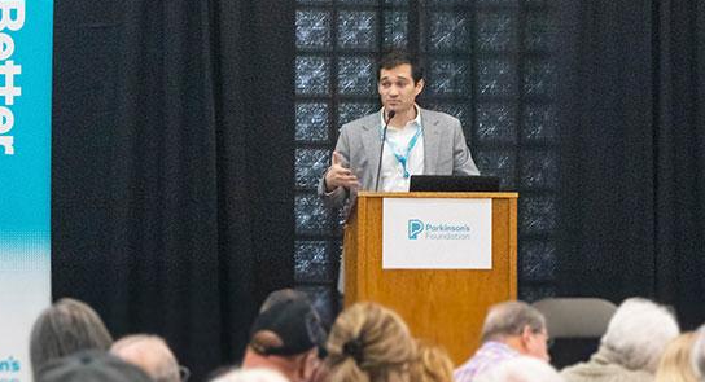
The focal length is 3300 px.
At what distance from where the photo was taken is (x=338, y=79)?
17.4 metres

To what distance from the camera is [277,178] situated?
17155mm

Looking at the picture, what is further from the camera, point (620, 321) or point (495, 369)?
point (620, 321)

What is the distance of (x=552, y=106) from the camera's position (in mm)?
17421

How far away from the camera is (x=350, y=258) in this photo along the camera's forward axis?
14.4 meters

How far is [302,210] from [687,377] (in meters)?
9.58

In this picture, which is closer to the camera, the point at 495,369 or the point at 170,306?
the point at 495,369

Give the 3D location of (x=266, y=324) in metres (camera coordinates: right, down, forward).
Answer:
(-0.23, 0.36, 8.91)

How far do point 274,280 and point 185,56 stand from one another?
4.12 ft

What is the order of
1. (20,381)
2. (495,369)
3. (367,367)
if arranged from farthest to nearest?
(20,381) → (367,367) → (495,369)

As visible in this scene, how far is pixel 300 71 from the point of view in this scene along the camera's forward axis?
17.4 m

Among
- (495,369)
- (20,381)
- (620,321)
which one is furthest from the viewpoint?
(20,381)

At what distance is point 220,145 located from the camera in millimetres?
17191

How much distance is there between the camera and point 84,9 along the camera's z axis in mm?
17103

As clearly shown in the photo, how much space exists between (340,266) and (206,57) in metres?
1.28

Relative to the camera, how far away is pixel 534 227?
57.5 ft

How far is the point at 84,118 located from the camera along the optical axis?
56.2ft

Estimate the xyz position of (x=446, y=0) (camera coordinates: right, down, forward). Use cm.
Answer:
(49, -99, 1712)

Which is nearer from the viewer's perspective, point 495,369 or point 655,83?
point 495,369

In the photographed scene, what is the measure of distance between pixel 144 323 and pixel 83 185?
0.78m

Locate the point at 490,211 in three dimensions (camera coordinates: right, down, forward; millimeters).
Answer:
(561, 84, 13403)

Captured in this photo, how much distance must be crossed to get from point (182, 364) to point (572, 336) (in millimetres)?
3614

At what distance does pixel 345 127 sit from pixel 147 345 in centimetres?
698
